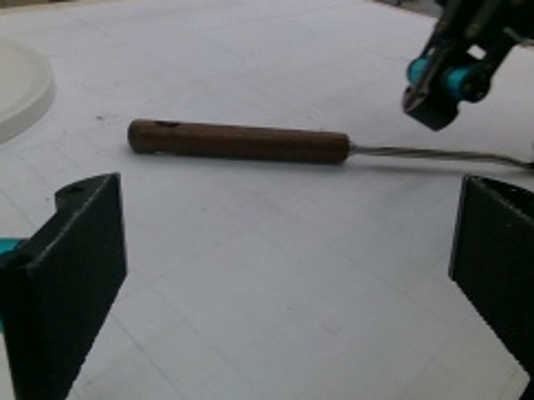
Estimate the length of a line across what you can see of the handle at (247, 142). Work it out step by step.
Physical size ≈ 12.8 cm
Opposite edges: (128, 135), (349, 148)
Size in pixels = √((349 - 128)² + (148 - 135)²) = 221 px
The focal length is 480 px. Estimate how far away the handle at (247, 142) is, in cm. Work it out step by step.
Depth = focal length · physical size / size in pixels = 480 · 12.8 / 221 = 27.8 cm
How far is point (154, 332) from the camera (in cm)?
17.5
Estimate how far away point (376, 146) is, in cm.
29.7
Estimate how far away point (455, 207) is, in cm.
26.2
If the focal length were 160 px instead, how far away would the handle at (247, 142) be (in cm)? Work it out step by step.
Depth = focal length · physical size / size in pixels = 160 · 12.8 / 221 = 9.3 cm
